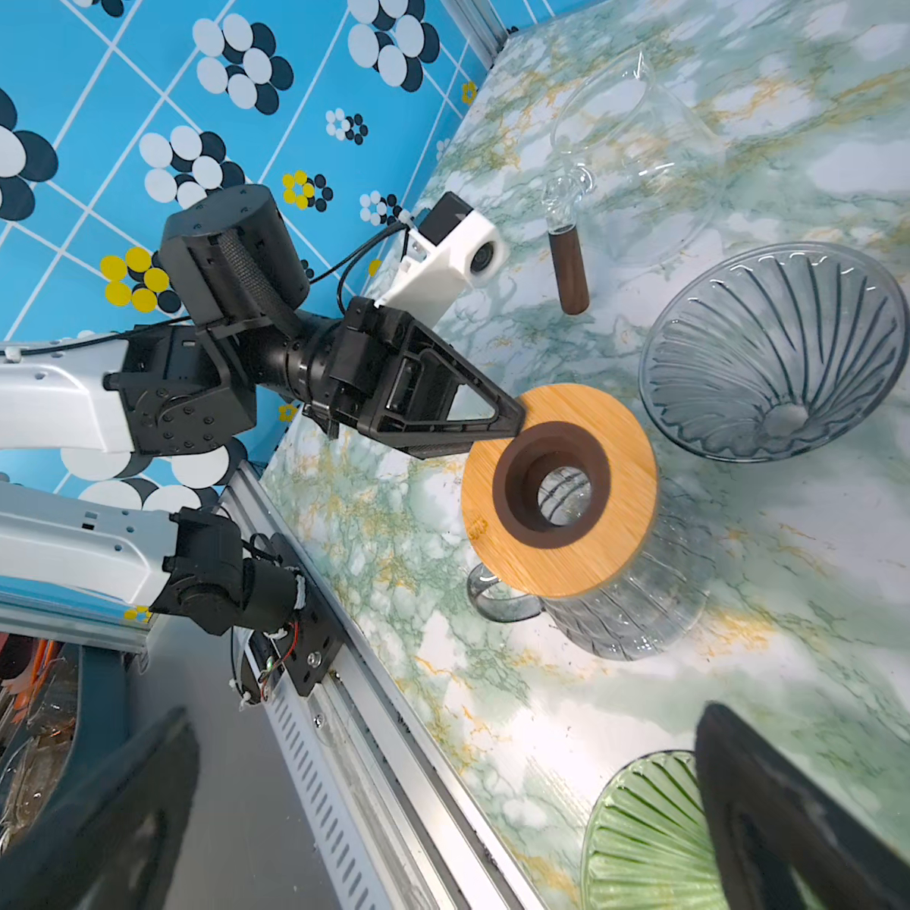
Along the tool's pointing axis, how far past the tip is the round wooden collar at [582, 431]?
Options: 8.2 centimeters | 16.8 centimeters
16.8 centimeters
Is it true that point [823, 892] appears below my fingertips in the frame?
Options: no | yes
yes
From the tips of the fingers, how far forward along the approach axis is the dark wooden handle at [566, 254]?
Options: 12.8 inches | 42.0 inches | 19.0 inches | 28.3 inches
12.8 inches
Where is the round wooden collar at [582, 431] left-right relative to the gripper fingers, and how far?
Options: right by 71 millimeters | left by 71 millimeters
right by 71 millimeters
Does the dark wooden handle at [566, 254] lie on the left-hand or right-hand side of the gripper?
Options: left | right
right
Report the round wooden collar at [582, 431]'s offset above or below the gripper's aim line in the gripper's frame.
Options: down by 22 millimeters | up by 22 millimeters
down by 22 millimeters
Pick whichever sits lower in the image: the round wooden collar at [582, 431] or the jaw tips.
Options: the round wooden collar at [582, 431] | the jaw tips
the jaw tips
